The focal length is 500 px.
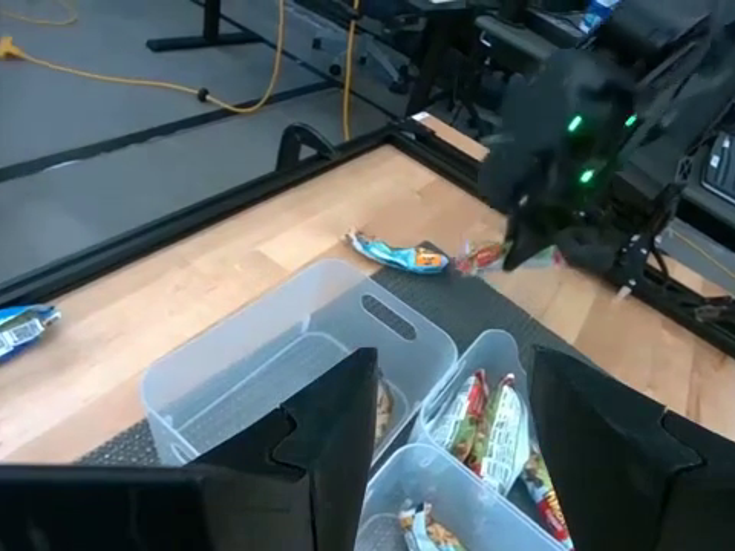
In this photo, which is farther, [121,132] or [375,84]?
[375,84]

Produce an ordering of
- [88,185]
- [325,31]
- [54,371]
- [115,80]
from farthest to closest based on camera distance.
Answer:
[325,31] → [115,80] → [88,185] → [54,371]

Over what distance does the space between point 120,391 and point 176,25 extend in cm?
304.2

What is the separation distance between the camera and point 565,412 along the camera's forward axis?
0.268 ft

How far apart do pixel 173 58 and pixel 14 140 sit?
3.368 feet

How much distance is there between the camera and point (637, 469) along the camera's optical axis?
0.200 ft

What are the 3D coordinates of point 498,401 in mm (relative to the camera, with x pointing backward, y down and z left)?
(-415, 108, -112)

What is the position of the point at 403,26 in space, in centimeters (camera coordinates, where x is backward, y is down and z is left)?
(-303.4, -152.6, -22.3)

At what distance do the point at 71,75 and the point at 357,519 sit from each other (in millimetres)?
2628

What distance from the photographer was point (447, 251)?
0.62 metres

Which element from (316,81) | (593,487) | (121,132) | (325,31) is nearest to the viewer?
(593,487)

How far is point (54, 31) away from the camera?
2.42 m

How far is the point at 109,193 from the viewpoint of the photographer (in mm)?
1745

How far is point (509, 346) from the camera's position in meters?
0.45

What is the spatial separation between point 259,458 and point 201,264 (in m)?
0.46

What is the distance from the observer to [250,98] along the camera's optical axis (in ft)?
8.23

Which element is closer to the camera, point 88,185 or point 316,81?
point 88,185

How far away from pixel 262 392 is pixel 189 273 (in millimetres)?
149

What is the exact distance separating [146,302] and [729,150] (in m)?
1.16

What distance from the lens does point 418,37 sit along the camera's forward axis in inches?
122.47

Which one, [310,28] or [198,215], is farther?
[310,28]

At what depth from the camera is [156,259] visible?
480mm

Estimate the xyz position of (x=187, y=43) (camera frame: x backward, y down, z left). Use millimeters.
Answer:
(-2722, -1248, 964)
